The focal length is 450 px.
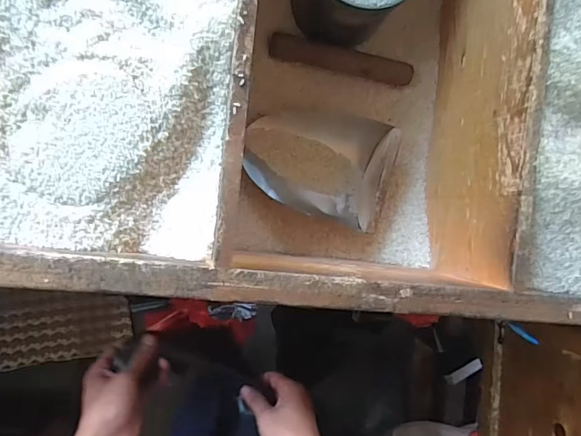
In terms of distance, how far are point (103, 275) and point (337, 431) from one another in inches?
45.18

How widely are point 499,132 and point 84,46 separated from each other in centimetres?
42.6

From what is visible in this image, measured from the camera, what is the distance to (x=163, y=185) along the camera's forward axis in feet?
1.424

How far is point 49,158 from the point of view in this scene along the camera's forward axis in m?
0.399

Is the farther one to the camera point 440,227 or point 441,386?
point 441,386

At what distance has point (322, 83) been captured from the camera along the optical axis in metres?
0.633

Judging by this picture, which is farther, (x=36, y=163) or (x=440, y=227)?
(x=440, y=227)

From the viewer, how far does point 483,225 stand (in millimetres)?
504

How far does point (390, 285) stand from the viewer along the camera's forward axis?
42.5 cm

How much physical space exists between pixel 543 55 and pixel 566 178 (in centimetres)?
12.4

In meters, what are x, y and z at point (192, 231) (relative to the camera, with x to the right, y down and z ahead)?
(-0.092, 0.012, 0.428)

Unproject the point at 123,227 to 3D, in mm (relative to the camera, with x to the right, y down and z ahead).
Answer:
(-155, 8, 421)

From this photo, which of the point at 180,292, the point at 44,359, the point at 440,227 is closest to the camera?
the point at 180,292

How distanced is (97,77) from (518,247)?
0.430m

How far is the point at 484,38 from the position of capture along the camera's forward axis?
542 millimetres

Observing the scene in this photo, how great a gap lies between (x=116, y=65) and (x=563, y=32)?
0.438 metres

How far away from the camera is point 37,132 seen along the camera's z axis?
0.399 meters

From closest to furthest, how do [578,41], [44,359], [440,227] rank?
1. [578,41]
2. [440,227]
3. [44,359]

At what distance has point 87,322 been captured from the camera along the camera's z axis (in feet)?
3.733

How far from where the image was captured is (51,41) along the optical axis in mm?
408

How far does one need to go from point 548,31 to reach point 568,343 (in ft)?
1.288

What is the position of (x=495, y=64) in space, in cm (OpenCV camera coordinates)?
(23.3, -17.5, 51.4)

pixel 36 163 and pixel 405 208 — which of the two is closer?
pixel 36 163
